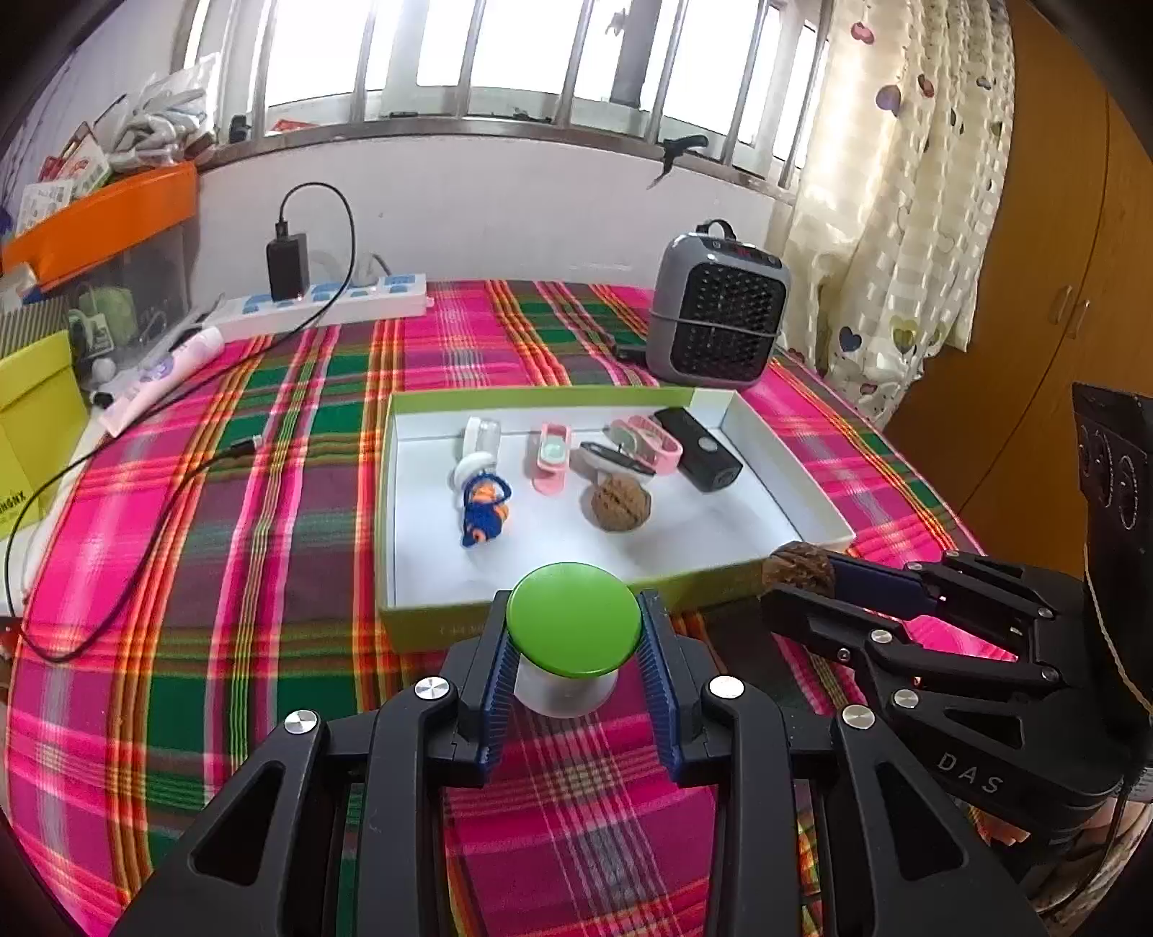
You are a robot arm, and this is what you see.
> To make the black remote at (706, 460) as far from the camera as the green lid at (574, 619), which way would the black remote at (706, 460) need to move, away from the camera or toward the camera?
toward the camera
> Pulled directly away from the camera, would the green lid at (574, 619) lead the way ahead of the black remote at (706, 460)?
no
